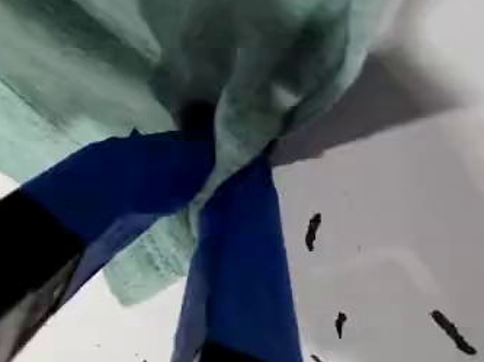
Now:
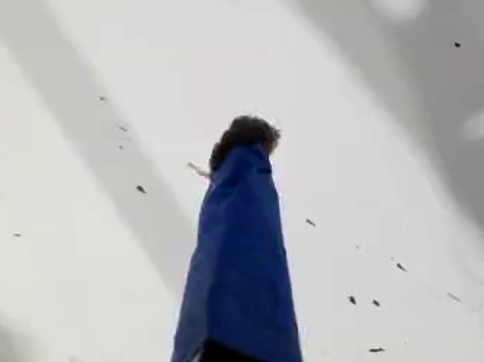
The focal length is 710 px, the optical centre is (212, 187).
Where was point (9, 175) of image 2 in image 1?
out of view
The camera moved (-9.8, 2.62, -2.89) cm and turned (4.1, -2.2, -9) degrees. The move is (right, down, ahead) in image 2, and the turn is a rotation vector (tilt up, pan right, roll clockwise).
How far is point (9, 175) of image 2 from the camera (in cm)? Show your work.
In image 1: out of view, so can't triangulate
Depth ≈ 30.2 cm
